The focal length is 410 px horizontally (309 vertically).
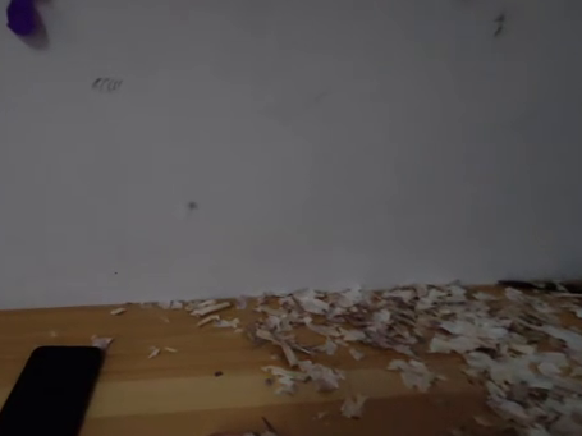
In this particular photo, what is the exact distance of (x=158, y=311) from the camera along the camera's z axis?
0.490m

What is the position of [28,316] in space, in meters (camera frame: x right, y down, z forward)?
(-0.337, 0.165, 0.446)

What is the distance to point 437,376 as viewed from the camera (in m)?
0.450

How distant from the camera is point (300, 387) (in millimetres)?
406

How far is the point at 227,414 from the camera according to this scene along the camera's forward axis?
1.189 feet

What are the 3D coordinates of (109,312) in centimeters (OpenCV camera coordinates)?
(-23.7, 16.2, 47.5)

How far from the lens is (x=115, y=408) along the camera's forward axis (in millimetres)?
349

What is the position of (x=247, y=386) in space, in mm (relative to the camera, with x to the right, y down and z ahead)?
(-46, 239, 399)

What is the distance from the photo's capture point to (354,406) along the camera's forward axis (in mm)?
393

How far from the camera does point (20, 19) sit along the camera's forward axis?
0.294 metres

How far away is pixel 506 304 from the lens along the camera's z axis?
1.937 ft

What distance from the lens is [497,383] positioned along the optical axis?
45.1 centimetres
